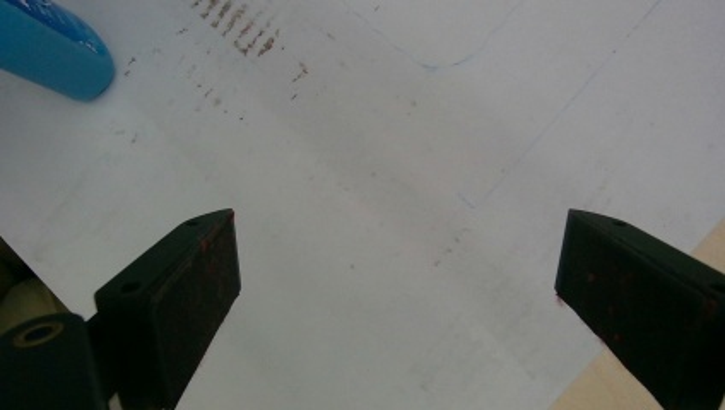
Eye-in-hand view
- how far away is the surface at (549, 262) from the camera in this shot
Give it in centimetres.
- 21.8 centimetres
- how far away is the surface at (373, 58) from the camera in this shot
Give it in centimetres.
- 23.6 centimetres
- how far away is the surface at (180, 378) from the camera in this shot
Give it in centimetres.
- 6.8 centimetres
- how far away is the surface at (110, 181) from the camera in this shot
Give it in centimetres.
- 24.0 centimetres
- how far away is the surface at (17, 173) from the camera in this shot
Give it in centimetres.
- 24.5 centimetres
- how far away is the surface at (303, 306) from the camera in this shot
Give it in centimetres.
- 22.5 centimetres
